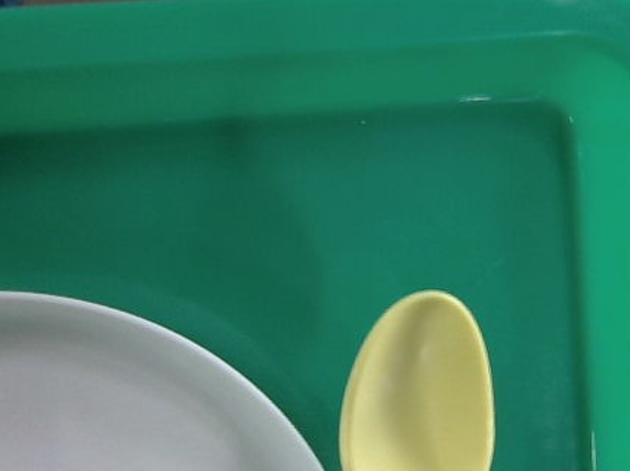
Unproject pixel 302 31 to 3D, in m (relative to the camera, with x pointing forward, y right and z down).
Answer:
(0.163, -0.003, -0.048)

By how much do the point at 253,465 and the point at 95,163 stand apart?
9.4cm

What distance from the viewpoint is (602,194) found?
19.1 cm

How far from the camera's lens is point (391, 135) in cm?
19.6

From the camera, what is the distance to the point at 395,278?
0.198 metres

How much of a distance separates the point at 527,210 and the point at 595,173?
2.2cm

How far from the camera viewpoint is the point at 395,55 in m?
0.170

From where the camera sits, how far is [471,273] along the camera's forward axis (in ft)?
0.651

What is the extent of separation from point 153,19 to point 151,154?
1.72 inches

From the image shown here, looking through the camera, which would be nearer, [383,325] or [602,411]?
[383,325]

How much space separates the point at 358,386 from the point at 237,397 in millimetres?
47

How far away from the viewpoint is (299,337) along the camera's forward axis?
19.8 cm

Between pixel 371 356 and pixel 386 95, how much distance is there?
0.077 meters

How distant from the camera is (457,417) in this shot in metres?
0.152

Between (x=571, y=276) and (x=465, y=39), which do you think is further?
(x=571, y=276)

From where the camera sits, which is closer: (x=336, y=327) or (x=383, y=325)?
(x=383, y=325)

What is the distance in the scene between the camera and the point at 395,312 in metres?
0.156

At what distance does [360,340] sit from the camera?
199mm

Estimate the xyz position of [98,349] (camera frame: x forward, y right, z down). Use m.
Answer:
(0.190, -0.058, 0.031)

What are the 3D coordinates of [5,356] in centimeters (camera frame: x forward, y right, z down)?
(19.1, -8.2, 3.2)

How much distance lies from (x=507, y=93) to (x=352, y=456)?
110 millimetres
